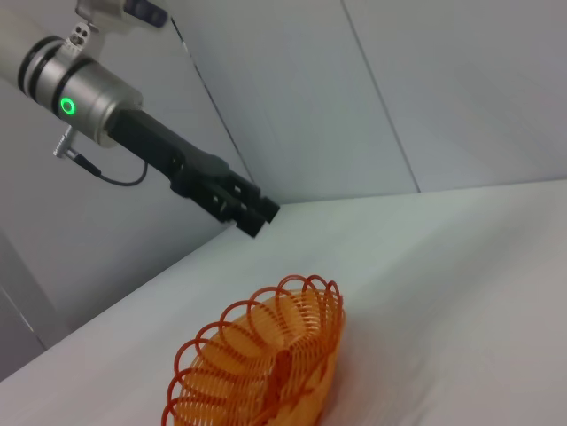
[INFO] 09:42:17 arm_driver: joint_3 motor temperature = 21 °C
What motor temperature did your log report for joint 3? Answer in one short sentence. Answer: The log reported 21 °C for the joint 3 motor.
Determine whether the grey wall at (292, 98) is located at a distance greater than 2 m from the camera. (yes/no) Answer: No.
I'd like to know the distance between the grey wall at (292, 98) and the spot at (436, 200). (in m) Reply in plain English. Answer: Estimated: 0.282 m.
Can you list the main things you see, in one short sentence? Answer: I see an orange woven basket on a white surface, a robot arm with a dark gripper, and pale wall panels.
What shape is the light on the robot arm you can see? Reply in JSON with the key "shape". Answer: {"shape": "ring"}
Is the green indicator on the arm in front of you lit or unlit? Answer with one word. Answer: Lit
